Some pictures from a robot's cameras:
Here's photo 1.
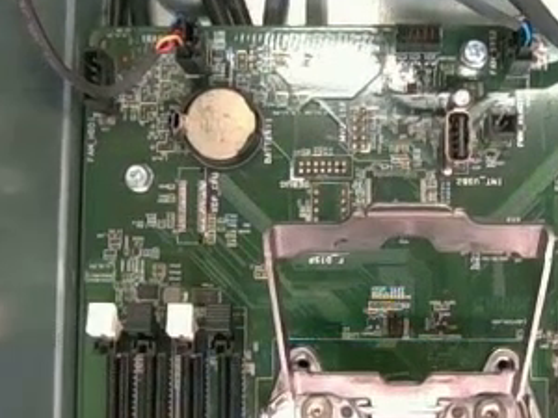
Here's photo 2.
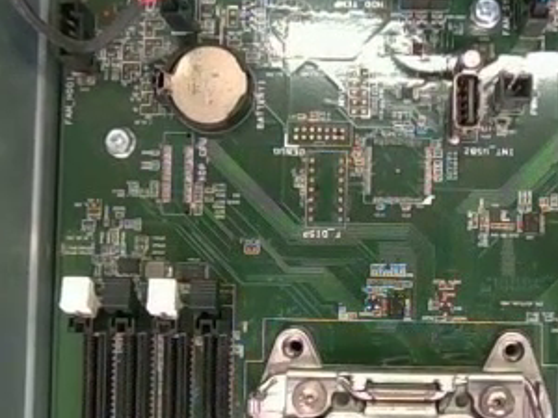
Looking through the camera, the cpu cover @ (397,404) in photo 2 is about 17.7 cm away.
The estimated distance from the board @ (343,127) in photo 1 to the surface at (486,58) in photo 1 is 4.5 cm.
